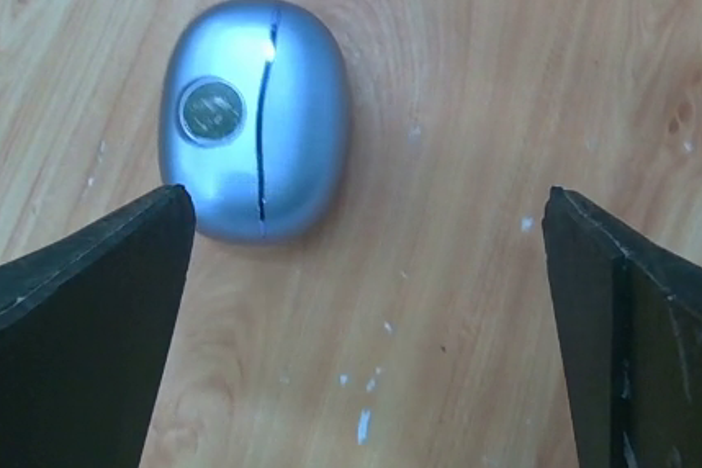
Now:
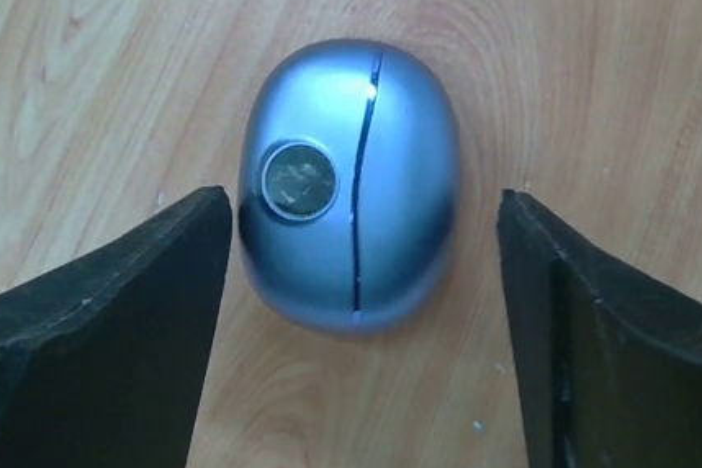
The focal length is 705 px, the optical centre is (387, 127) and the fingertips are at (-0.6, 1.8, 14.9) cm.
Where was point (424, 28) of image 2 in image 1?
out of view
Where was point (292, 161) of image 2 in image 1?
[205, 95]
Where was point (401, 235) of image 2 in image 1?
[300, 154]
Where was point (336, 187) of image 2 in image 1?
[243, 116]
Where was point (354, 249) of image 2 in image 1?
[258, 166]
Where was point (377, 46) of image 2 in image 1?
[277, 2]
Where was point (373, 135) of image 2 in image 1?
[274, 73]
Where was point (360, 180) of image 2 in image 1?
[263, 110]
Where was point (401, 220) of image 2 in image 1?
[300, 142]
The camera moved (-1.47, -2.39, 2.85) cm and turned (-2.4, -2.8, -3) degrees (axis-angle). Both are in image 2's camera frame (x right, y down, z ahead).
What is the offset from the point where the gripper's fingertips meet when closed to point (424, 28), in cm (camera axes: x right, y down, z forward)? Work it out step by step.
Same point in image 1: out of view, so can't triangulate
Depth ≈ 17.3 cm
Right of the camera = (x − centre x) × depth / focal length = (424 − 387) × 17.3 / 705 = 0.9 cm
Down from the camera = (y − centre y) × depth / focal length = (28 − 127) × 17.3 / 705 = -2.4 cm
From the fingertips = (right, down, depth) − fingertips = (0.9, -2.4, 17.3) − (-0.6, 1.8, 14.9) = (1.5, -4.2, 2.4) cm
Would closing now pinch that exact spot? no
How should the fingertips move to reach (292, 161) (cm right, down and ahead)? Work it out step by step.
Same point in image 1: (205, 95)
Lens distortion: small
Without the rotation = (205, 95) rotated by (2.4, 2.8, 3) degrees = (243, 57)
Disparity in y = 57 − 161 = -104 px
Pixels from centre = 57 − 127 = -70 px
Depth = (focal length × move down − pixels from centre × move ahead) / disparity = (705 × (-2.39) − (-70) × 2.85) / (-104) = (-1684.95 − (-199.5)) / (-104) = -1485.45 / (-104) = 14.3 cm
Right of the camera = (x − centre x) × depth / focal length = (292 − 387) × 14.3 / 705 = -1.9 cm
Down from the camera = (y − centre y) × depth / focal length = (161 − 127) × 14.3 / 705 = 0.7 cm
From the fingertips = (right, down, depth) − fingertips = (-1.9, 0.7, 14.3) − (-0.6, 1.8, 14.9) = (-1.3, -1.1, -0.6) cm
Would closing now pinch that exact spot? maybe
